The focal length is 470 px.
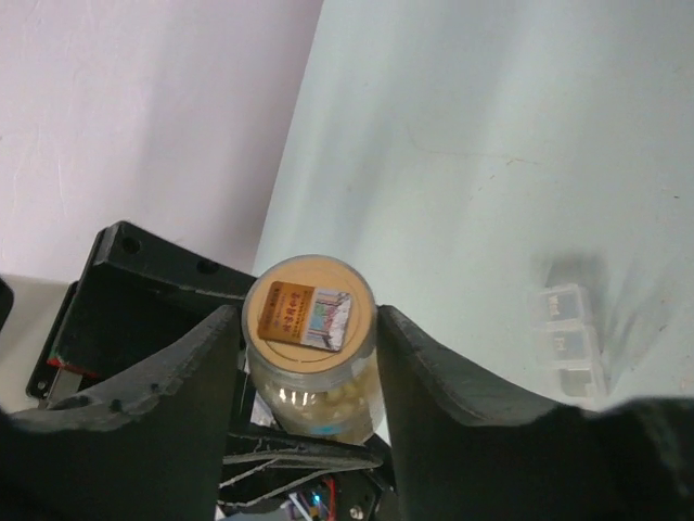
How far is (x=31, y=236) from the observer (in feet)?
1.839

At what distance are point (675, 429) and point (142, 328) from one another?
0.193 metres

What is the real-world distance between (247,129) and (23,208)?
32.2cm

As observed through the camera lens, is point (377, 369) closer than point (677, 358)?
Yes

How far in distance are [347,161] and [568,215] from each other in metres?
0.281

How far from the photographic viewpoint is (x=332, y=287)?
0.447ft

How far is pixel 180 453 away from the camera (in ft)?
0.253

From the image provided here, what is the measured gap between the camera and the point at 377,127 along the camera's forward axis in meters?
0.550

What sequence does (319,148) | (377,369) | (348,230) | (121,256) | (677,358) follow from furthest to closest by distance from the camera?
(319,148) > (348,230) > (677,358) > (121,256) > (377,369)

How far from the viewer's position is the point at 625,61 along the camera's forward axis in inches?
14.29

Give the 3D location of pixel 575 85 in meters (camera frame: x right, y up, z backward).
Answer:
(0.182, 0.140, -0.388)

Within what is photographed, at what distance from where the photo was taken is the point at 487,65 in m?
0.450

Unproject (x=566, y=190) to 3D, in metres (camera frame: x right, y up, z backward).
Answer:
(0.174, 0.056, -0.385)

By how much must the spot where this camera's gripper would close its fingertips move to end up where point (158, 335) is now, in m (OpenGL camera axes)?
(-0.069, -0.015, -0.048)

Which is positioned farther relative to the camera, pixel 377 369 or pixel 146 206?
pixel 146 206

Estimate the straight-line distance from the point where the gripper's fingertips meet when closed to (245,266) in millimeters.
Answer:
645

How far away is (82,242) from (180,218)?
0.137 meters

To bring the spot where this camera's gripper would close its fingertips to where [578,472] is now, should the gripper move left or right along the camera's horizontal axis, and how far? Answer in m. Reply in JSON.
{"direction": "right", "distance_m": 0.035}

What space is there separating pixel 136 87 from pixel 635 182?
55.9 cm

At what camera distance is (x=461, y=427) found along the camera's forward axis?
0.066 meters

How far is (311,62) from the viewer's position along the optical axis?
0.661 meters

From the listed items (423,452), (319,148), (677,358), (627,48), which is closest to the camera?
(423,452)

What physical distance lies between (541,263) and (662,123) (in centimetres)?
12.6

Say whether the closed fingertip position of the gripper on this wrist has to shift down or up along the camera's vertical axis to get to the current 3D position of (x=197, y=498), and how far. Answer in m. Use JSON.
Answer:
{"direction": "down", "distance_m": 0.030}

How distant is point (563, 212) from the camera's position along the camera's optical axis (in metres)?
0.386

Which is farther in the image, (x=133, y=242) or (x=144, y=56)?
(x=144, y=56)

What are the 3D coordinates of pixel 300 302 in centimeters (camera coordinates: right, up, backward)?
(-1.4, -1.2, -13.4)
